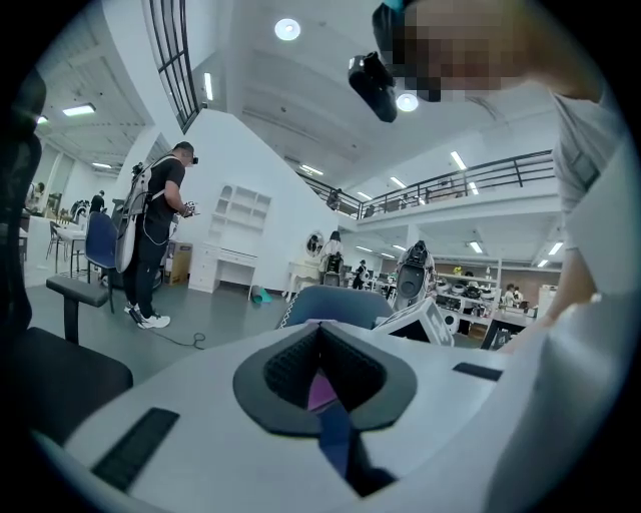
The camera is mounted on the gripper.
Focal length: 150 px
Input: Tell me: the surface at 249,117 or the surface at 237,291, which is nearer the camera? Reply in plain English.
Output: That's the surface at 237,291.
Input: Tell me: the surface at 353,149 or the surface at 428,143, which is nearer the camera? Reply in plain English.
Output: That's the surface at 428,143.
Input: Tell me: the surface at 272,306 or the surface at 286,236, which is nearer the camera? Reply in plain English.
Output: That's the surface at 272,306.
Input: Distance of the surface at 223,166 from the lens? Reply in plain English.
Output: 2.28m from the camera.
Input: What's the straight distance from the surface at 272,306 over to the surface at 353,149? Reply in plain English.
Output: Estimated: 6.44m.
